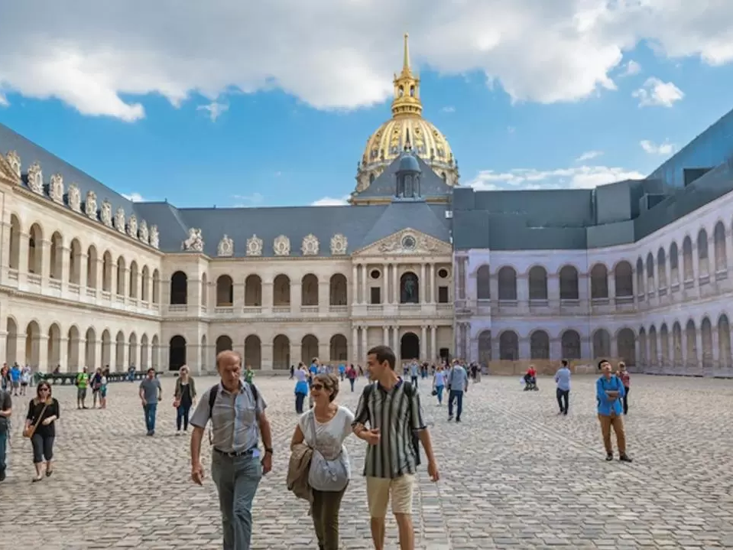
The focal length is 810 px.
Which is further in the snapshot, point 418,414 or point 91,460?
point 91,460

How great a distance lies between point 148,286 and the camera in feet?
220

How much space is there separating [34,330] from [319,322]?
99.7 feet

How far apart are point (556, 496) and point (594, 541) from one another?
2.35 meters

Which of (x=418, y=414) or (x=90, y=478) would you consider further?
(x=90, y=478)

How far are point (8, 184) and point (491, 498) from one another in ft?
129

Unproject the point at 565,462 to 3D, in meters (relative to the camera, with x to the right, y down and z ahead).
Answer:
(3.20, 3.01, 12.92)

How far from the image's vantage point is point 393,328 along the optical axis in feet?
234

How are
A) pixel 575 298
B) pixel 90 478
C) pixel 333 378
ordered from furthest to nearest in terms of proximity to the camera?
pixel 575 298 → pixel 90 478 → pixel 333 378

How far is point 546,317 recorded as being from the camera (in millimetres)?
66673

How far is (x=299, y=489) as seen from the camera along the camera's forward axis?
21.2 ft

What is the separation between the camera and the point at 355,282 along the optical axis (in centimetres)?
7178

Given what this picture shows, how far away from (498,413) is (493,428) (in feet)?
14.9

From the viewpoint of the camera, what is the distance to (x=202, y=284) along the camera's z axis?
7253 centimetres

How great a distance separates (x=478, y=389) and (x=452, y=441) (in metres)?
22.4

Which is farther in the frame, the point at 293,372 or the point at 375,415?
the point at 293,372

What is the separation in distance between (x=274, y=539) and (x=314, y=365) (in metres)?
21.9

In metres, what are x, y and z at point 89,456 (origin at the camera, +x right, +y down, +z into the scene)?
(-4.93, 3.23, 14.48)

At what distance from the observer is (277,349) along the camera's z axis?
76419 mm

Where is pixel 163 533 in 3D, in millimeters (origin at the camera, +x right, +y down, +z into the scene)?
(-2081, 2655, 8345)

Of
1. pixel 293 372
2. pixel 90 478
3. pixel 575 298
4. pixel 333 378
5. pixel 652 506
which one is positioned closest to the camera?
pixel 333 378

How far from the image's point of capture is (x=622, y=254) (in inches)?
2557

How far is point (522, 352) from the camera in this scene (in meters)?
66.4
